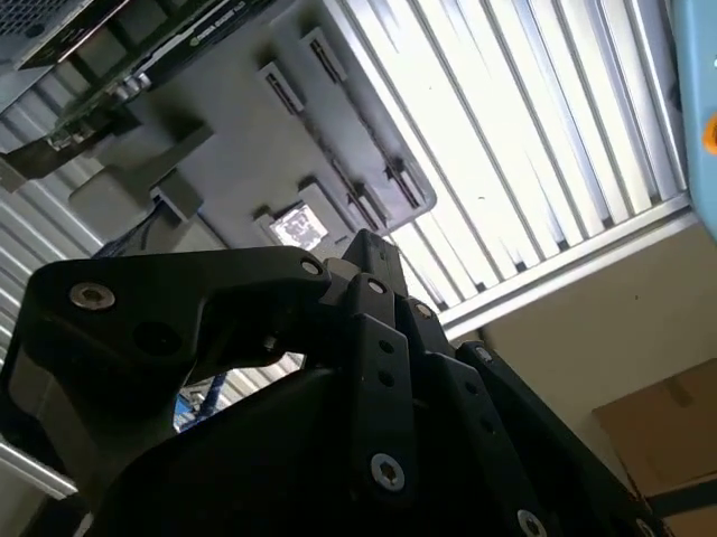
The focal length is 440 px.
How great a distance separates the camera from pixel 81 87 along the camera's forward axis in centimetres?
32.1

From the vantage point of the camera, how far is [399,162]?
33.9 centimetres

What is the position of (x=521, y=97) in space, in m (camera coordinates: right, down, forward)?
(0.121, -0.125, 0.324)

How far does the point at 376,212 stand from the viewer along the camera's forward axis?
0.35 m

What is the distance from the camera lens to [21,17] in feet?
0.71

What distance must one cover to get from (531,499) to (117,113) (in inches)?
13.76

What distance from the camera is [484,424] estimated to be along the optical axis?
0.08m

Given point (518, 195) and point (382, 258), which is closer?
point (382, 258)

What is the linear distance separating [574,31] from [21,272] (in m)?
0.50

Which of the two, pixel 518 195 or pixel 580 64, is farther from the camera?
pixel 518 195

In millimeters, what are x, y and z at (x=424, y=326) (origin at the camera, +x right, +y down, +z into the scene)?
(17, 15, 115)

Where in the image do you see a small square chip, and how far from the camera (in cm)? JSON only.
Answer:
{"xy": [297, 227], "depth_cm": 36.2}

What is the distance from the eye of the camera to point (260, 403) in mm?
74

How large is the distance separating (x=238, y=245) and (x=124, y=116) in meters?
0.13

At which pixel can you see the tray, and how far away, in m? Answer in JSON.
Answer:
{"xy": [225, 145], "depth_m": 0.334}

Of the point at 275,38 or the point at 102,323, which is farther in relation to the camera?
the point at 275,38

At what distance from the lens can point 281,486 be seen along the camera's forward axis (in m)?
0.06

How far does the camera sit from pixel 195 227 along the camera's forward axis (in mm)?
348

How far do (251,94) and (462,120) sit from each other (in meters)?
0.16
